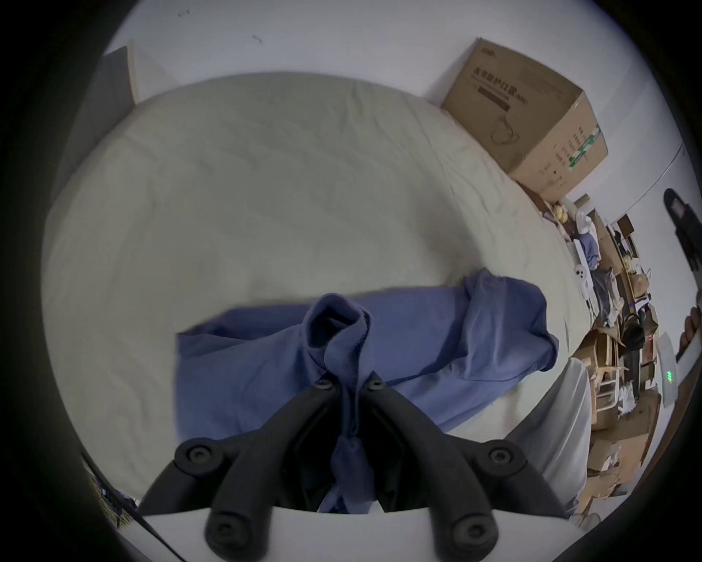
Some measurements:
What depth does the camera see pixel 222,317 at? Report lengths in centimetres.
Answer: ~16.1cm
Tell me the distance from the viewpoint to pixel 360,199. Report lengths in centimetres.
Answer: ~26.2cm
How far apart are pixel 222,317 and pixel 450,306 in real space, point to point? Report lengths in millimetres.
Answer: ~237mm
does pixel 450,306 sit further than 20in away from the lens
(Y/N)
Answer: N
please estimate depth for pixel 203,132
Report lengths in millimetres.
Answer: ~255mm
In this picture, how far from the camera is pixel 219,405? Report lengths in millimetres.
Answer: ~130mm
